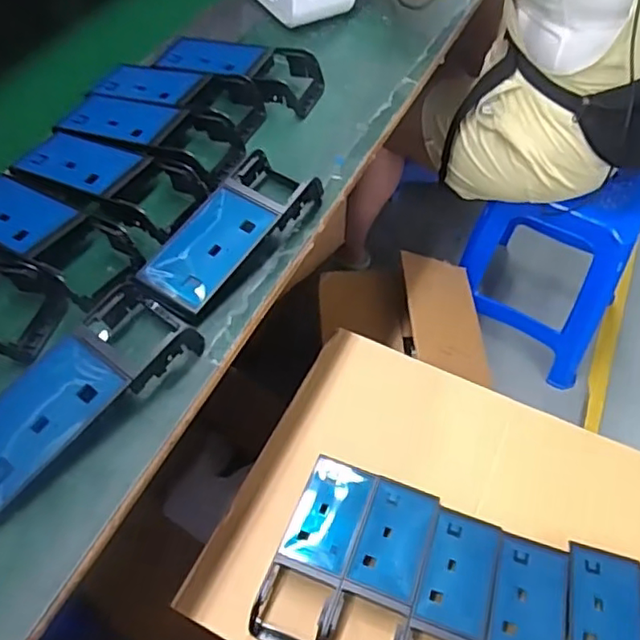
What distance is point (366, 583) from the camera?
0.659 meters

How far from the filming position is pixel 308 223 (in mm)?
663

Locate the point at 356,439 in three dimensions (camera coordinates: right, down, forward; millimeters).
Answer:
(46, 149, 768)

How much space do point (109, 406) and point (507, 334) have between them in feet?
3.538

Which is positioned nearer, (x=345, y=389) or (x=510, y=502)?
(x=510, y=502)

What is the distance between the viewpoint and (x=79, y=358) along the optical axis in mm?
504

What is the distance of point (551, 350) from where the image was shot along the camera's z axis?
135.5cm

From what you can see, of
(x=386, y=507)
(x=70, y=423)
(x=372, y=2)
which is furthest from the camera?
(x=372, y=2)

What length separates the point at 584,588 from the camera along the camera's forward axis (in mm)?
668

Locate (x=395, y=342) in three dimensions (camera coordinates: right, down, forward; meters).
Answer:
(0.143, 0.042, 1.160)

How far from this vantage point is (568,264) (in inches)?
58.78

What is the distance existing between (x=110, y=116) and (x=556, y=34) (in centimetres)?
66.2

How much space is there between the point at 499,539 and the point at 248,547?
288 millimetres

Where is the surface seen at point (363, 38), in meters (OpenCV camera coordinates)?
(0.063, -0.410, 0.898)

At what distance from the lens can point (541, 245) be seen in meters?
1.527

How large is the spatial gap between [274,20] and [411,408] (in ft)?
1.909

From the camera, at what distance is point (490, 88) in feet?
3.416

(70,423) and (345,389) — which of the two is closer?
(70,423)

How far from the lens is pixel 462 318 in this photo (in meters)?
1.152

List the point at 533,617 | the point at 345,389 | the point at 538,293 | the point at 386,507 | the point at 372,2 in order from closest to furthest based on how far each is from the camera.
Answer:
the point at 533,617 < the point at 386,507 < the point at 345,389 < the point at 372,2 < the point at 538,293

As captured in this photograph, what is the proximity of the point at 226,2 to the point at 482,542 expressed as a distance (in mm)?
832

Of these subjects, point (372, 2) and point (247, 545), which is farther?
point (372, 2)

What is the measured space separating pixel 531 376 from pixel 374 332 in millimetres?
449
